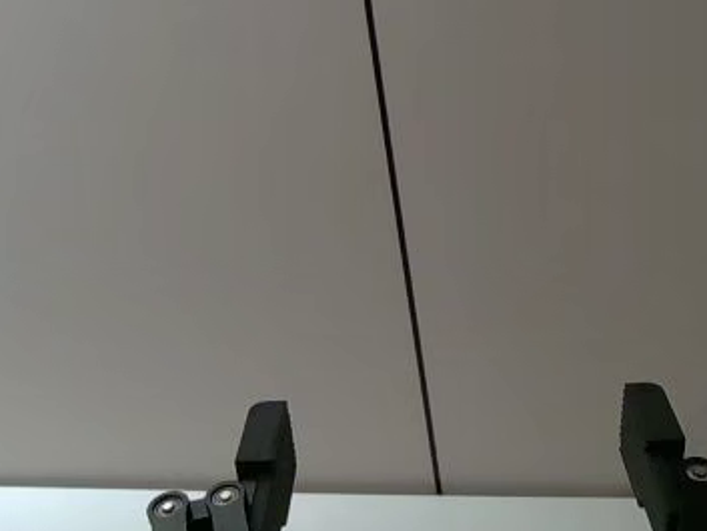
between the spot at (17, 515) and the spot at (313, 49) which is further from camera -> The spot at (17, 515).
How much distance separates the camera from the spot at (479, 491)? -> 594 millimetres.
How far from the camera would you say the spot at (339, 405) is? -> 597 millimetres.
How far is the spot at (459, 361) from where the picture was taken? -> 553 millimetres.
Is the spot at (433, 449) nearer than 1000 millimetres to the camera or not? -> Yes.
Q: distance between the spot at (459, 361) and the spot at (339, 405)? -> 102 millimetres.
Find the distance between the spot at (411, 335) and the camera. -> 555 millimetres.
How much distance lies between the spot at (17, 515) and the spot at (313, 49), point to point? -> 442 millimetres.
